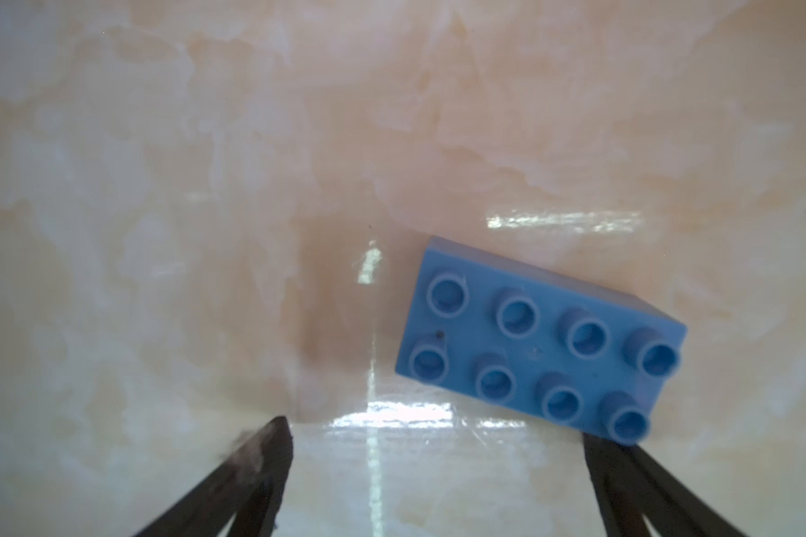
How far do I need to slide sideways to line up with the blue lego brick? No need to be exact.
2 centimetres right

Tell me how far into the scene the blue lego brick sits, measured from the camera. No need to be exact.
7 centimetres

How far do you have to raise or lower the gripper, in its own frame, to point straight at the blue lego brick? No need to be exact.
4 centimetres up

